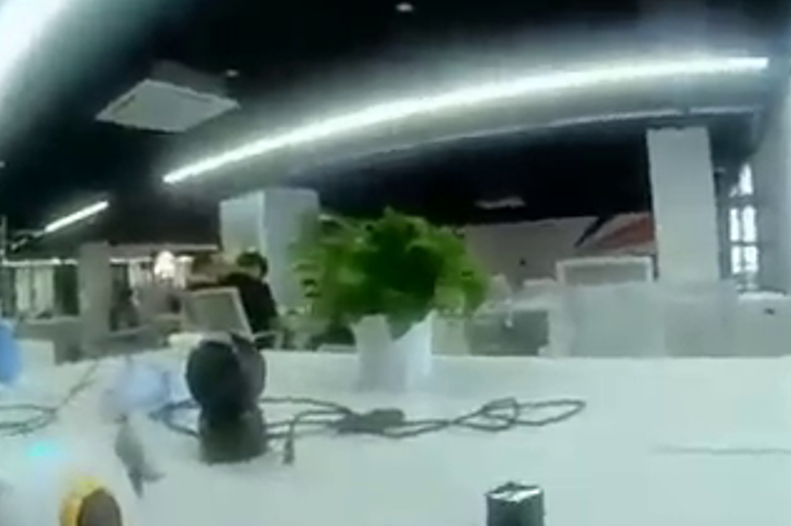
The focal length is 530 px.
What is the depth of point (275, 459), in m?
0.547
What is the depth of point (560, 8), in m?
2.887
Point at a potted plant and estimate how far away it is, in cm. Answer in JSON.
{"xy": [378, 277], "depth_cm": 87.9}
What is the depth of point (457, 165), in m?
5.104
